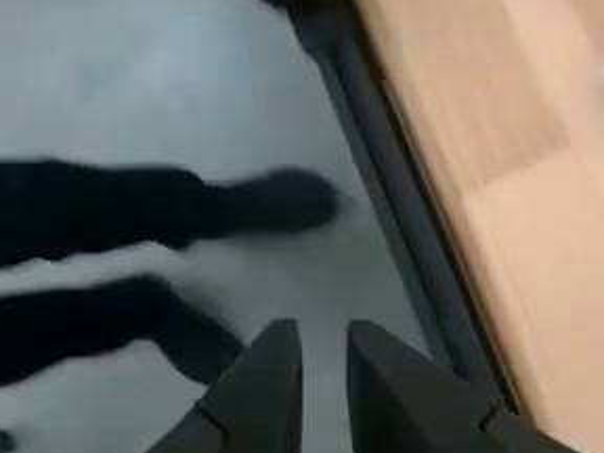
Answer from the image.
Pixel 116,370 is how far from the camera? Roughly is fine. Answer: The depth is 138 centimetres.
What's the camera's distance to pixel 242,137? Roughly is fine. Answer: Looks like 128 centimetres.
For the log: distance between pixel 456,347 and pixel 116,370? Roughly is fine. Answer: 122 centimetres
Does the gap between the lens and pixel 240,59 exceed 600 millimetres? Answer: yes
